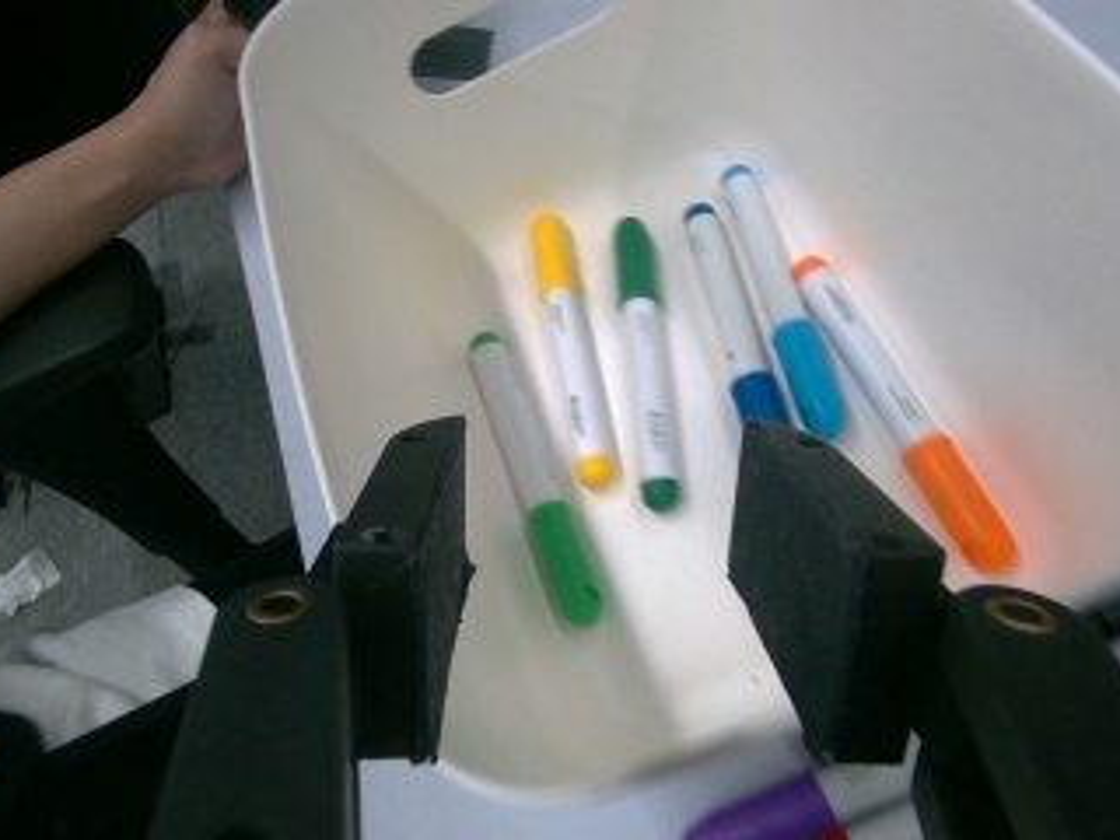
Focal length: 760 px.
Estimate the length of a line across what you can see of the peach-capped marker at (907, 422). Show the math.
True span ≈ 13.1 cm
Edge pixels: (802, 260), (1002, 568)
Apparent span = √((1002 - 802)² + (568 - 260)²) = 367 px
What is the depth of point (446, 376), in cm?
29.3
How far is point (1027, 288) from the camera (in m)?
0.208
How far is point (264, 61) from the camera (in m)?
0.244
